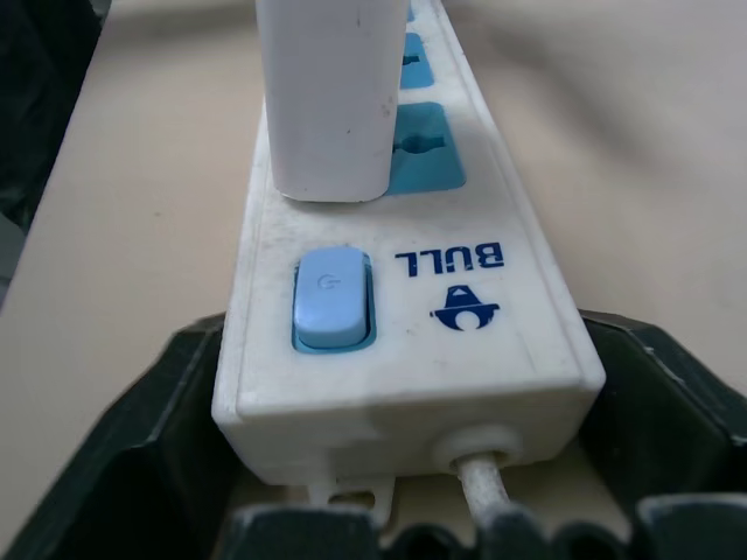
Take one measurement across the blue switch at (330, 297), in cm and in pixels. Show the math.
True size ~ 1.1 cm
Edge pixels: (295, 297), (367, 297)
Size in pixels = 367 - 295 = 72 px
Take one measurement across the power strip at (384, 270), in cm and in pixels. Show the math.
True size ~ 5.8 cm
Edge pixels: (223, 341), (531, 207)
Size in pixels = sqrt((531 - 223)**2 + (341 - 207)**2) = 336 px
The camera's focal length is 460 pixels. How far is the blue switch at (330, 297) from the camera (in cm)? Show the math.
Depth = focal length * true size / size in pixels = 460 * 1.1 / 72 = 7.0 cm
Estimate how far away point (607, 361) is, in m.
0.072
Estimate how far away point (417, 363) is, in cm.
6.5
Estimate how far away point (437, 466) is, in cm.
7.7
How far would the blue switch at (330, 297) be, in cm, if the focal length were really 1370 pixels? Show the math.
Depth = focal length * true size / size in pixels = 1370 * 1.1 / 72 = 20.9 cm
